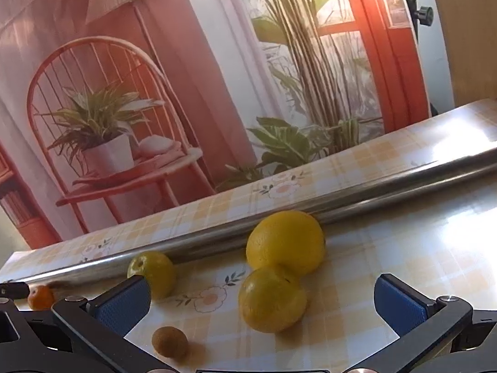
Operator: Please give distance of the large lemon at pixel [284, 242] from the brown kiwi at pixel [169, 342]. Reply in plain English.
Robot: Between the large lemon at pixel [284, 242] and the brown kiwi, the distance is 11.5 cm.
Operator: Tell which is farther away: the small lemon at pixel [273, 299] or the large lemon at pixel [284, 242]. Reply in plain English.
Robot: Of the small lemon at pixel [273, 299] and the large lemon at pixel [284, 242], the more remote from the camera is the large lemon.
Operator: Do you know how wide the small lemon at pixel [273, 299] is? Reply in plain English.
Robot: The small lemon at pixel [273, 299] measures 4.7 cm across.
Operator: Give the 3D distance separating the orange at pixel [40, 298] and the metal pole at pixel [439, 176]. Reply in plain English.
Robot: In the real scene, the orange and the metal pole are separated by 45.8 cm, point to point.
